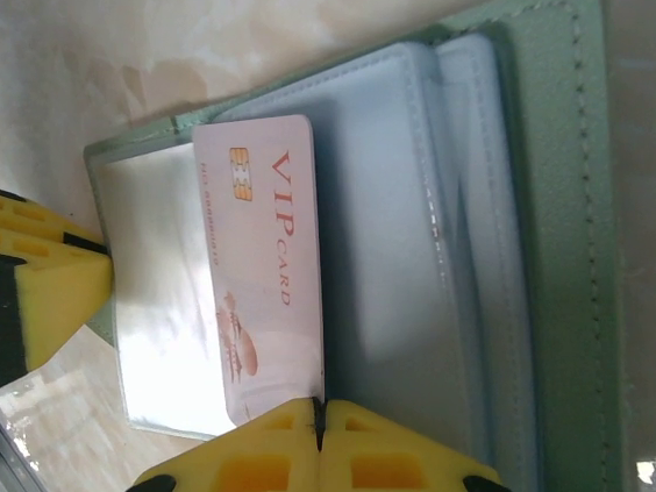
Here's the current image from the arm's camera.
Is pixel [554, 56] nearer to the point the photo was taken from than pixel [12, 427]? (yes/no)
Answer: yes
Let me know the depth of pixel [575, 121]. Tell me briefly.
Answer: Along the camera's viewing axis, pixel [575, 121] is 7.2 centimeters out.
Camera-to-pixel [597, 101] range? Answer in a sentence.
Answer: From the look of it, pixel [597, 101] is 7.0 centimeters from the camera.
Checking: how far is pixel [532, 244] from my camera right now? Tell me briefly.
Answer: Looking through the camera, pixel [532, 244] is about 8.1 centimeters away.
